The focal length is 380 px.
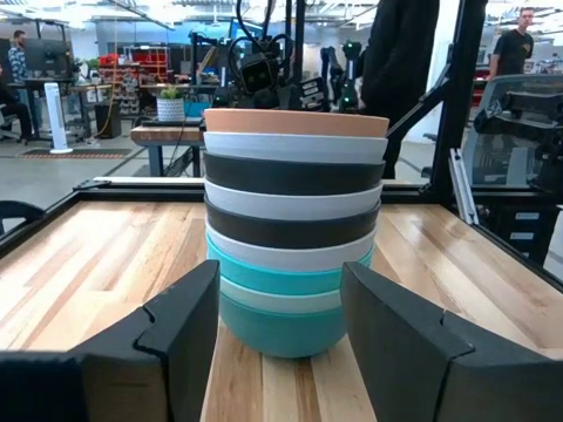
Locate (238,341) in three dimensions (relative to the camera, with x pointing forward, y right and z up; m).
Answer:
(0.364, -0.042, -0.126)

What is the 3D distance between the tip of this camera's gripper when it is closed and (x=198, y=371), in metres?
0.04

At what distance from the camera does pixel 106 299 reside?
1.389 ft

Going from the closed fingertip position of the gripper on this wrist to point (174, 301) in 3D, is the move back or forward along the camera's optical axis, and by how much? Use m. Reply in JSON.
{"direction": "back", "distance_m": 0.034}

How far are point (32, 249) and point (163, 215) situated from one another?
221mm

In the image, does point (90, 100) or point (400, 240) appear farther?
point (90, 100)

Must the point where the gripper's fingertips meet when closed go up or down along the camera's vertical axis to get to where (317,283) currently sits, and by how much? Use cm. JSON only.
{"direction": "down", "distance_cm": 3.1}

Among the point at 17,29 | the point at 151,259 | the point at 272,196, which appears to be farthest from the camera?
the point at 17,29

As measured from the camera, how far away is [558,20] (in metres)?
4.21

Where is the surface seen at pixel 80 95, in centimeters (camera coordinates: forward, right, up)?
(522.5, -288.8, 166.0)

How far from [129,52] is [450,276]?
561.7 centimetres

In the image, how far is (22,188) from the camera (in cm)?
367.3

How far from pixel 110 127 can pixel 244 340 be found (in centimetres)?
611.5

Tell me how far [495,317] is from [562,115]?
51.2 cm

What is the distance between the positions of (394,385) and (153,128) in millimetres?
1886

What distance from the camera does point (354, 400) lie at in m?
0.31

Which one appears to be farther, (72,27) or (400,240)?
(72,27)

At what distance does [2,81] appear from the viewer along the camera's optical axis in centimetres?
489.6

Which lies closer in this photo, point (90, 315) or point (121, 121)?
point (90, 315)

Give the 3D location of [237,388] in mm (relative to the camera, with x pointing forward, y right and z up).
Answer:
(310, -37, -147)

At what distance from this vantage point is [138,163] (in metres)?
4.78

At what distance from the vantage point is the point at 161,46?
502.9cm

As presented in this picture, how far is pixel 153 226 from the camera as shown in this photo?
0.63m

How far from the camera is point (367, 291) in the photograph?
89mm

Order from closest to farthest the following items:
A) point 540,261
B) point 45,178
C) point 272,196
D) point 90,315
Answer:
1. point 272,196
2. point 90,315
3. point 540,261
4. point 45,178

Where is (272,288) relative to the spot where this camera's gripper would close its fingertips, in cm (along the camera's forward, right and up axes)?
(16.1, -0.8, -3.6)

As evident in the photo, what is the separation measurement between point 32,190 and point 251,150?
13.692ft
